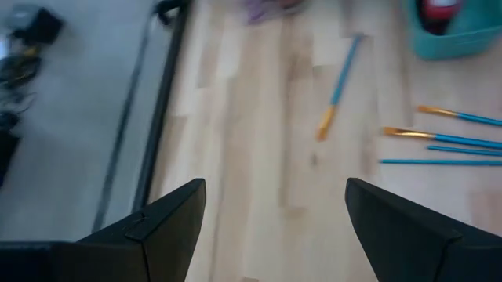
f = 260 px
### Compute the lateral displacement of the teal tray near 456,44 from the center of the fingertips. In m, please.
Right 0.231 m.

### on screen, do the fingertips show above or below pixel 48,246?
Above.

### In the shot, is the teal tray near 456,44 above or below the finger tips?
Above.

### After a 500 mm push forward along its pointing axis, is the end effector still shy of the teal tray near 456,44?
No.

